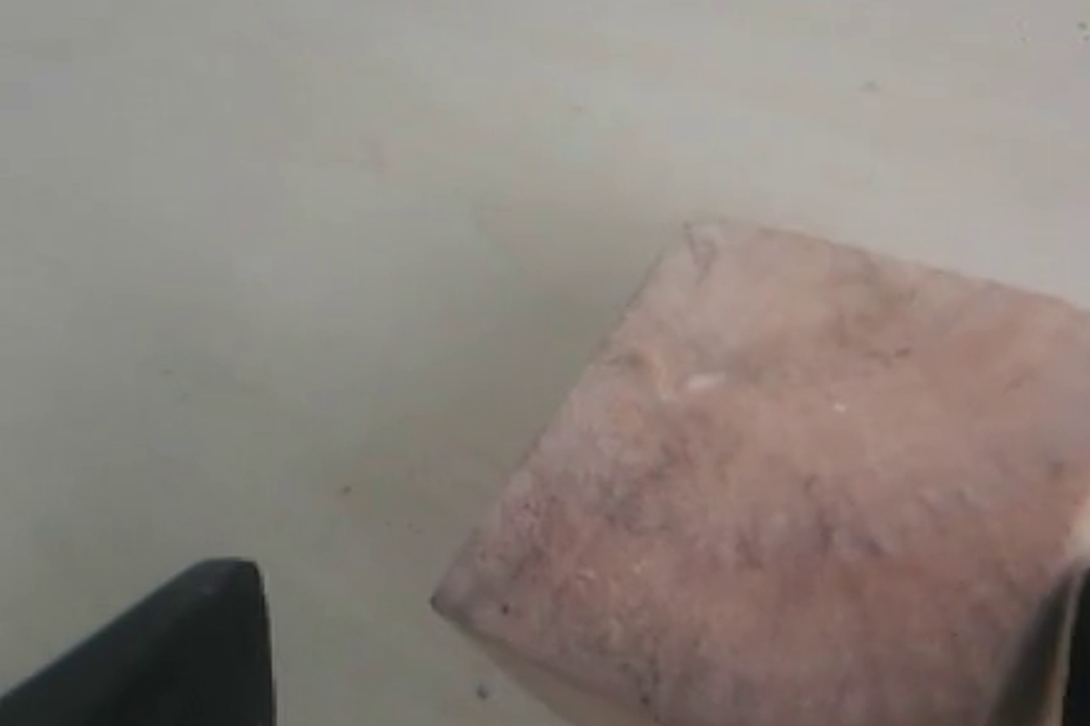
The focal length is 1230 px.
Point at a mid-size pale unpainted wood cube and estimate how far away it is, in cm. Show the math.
Pixel: (784, 550)
Edge pixels: (533, 453), (1060, 636)
Span in the image = sqrt((1060 - 533)^2 + (636 - 453)^2) = 558 px
Physical span: about 5.8 cm
Distance from the camera = focal length * physical span / span in the image = 1230 * 5.8 / 558 = 12.8 cm
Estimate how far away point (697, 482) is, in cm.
12.9
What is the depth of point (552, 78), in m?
0.286
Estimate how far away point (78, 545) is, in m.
0.246
